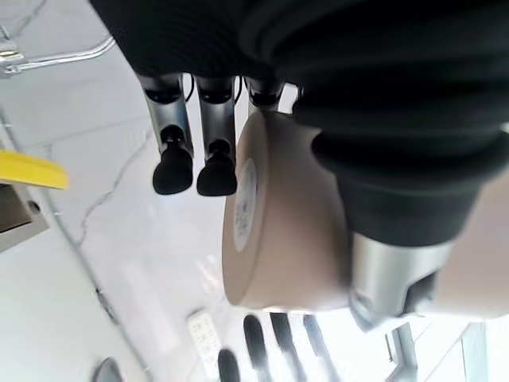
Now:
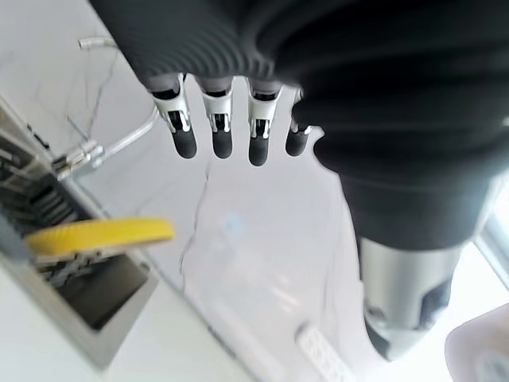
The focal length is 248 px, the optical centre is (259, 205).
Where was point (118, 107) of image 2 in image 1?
[65, 17]
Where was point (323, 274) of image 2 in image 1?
hidden
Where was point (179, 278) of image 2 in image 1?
[78, 231]
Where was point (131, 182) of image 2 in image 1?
[53, 108]
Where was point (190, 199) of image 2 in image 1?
[119, 151]
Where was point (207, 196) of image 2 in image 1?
[140, 155]
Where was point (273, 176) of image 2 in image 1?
hidden
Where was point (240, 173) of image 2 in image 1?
hidden
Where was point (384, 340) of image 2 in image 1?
on the gripper
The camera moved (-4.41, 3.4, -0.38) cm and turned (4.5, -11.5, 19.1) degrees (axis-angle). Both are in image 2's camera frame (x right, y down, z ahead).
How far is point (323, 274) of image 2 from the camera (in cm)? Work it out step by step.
Same point in image 1: hidden, so can't triangulate
Depth ≈ 77.5 cm
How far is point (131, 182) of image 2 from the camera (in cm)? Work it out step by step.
Same point in image 1: (53, 108)
Lens distortion: small
Without the rotation = (53, 108) rotated by (-4.5, 11.5, -19.1) degrees = (114, 195)
Parallax in x = 114 - 131 = -17 px
Pixels from centre = 114 - 259 = -145 px
Depth = (focal length · move right - pixels from centre · move ahead) / parallax = (248 · (-4.41) - (-145) · (-0.38)) / (-17) = (-1093.68 - 55.1) / (-17) = -1148.78 / (-17) = 67.6 cm
